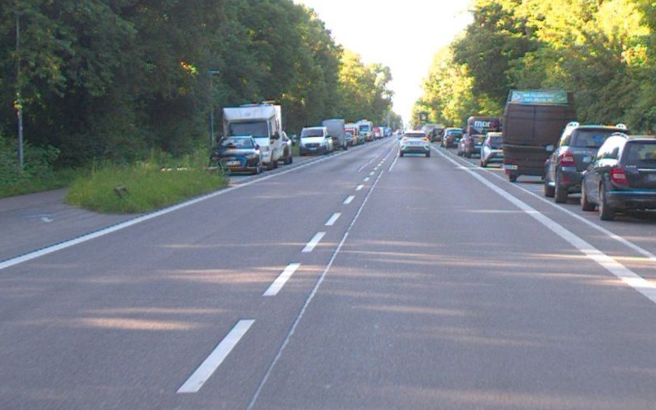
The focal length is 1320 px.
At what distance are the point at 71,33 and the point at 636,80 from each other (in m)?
30.0

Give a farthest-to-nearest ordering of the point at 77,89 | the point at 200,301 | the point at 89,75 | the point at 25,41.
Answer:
1. the point at 77,89
2. the point at 89,75
3. the point at 25,41
4. the point at 200,301

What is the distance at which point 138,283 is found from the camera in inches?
541

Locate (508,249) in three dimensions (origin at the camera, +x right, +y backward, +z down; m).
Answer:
(2.34, -16.96, 0.55)

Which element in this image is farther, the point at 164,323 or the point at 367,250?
the point at 367,250

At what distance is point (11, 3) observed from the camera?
41963mm

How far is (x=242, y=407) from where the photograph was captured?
24.2ft

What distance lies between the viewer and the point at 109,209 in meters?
27.3

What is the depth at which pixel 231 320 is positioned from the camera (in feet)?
35.1

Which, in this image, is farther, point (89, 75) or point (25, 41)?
point (89, 75)

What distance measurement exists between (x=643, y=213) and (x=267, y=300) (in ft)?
47.3

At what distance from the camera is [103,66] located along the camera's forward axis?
150 ft

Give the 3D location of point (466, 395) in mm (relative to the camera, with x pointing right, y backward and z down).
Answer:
(812, -7731, 1063)

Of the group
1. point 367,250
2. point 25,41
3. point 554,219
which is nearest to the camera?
point 367,250

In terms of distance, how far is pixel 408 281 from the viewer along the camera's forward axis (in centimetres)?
1336

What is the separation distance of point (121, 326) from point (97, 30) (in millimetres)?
35650

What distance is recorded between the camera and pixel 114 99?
174 ft

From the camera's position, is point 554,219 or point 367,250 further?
point 554,219

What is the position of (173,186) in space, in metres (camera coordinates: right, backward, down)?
(-3.44, -29.78, -0.42)

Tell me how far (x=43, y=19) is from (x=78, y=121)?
390 inches

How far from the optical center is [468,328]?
1027cm

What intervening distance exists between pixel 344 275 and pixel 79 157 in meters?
38.3

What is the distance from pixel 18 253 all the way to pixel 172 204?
10.6 meters
